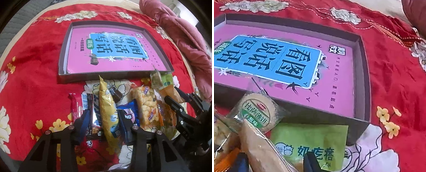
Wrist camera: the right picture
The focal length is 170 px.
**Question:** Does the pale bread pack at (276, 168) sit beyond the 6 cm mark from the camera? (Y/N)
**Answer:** Y

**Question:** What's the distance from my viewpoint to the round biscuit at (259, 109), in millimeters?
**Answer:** It's roughly 135 mm from the lens.

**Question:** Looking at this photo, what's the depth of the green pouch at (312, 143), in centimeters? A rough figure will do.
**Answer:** Somewhere near 15 cm.

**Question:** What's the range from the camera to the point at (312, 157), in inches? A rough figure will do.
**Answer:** The depth is 4 in.

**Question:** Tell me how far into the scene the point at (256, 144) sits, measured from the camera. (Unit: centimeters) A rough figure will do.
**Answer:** The depth is 10 cm.

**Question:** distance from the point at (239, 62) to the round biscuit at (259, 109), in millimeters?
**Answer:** Straight line: 132 mm.

